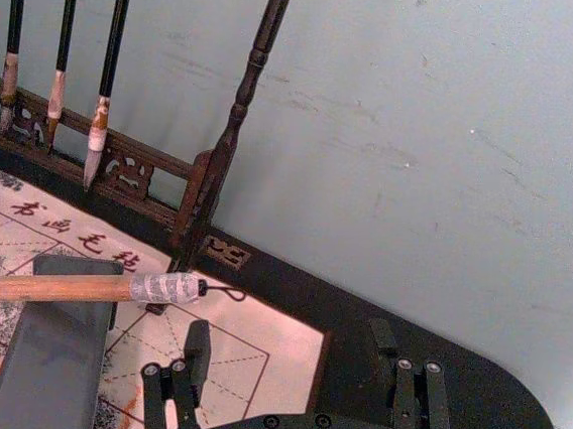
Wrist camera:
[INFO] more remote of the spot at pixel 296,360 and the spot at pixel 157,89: The spot at pixel 157,89.
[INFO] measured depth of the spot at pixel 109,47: 27 cm.
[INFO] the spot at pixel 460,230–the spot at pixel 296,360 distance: 21 cm.
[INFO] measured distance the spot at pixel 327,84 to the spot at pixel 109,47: 19 cm.
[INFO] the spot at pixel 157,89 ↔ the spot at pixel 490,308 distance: 42 cm.
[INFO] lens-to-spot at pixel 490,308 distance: 42 cm.
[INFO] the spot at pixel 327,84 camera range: 37 cm.
